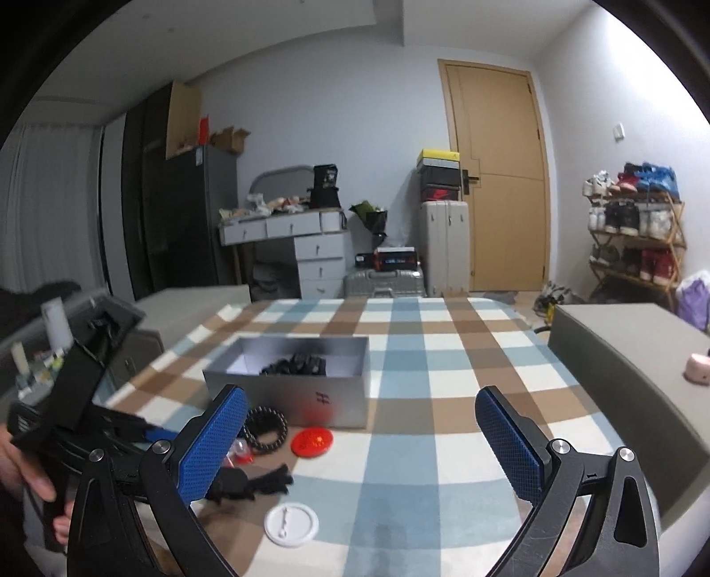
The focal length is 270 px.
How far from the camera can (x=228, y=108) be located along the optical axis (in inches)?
75.20

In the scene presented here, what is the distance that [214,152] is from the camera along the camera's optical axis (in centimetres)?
173.4

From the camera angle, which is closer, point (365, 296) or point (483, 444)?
point (483, 444)

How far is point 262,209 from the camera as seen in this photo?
5.908 ft

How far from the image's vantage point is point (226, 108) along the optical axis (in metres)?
1.908

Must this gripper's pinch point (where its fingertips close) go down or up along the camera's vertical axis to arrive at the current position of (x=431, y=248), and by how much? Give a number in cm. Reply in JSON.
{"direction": "up", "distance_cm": 40.9}

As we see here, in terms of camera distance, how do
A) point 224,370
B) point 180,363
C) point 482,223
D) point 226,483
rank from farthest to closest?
1. point 482,223
2. point 180,363
3. point 224,370
4. point 226,483

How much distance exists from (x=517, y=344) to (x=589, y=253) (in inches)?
72.24

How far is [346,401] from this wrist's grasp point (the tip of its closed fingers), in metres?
0.139

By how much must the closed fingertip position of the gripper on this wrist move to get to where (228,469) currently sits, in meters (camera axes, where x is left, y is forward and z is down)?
(0.092, 0.016, 0.073)

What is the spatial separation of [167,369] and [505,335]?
1.990ft

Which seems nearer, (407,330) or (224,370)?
(224,370)

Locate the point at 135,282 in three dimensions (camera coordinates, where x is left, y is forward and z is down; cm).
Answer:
(241.0, 215.0, -26.5)

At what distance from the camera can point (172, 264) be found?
6.448ft

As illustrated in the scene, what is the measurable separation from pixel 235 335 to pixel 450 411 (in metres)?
0.439

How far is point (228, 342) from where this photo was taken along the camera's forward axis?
1.610ft

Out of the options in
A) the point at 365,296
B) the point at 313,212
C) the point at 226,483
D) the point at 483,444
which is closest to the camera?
the point at 226,483

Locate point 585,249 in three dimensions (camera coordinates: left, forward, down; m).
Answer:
(-1.685, 1.533, -0.438)

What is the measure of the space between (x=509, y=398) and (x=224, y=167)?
2499 millimetres

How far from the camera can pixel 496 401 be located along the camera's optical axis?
0.092 m

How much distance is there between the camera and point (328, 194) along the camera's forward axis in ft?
5.722

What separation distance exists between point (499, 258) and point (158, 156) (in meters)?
3.221

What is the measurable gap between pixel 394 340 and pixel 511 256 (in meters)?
2.095

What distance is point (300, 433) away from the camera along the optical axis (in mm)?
253

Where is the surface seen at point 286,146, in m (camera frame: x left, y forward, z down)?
(0.661, 2.007, -1.395)

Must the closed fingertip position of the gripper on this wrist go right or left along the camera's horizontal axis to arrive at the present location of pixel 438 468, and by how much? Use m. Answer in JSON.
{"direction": "right", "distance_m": 0.065}

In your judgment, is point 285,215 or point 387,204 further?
point 387,204
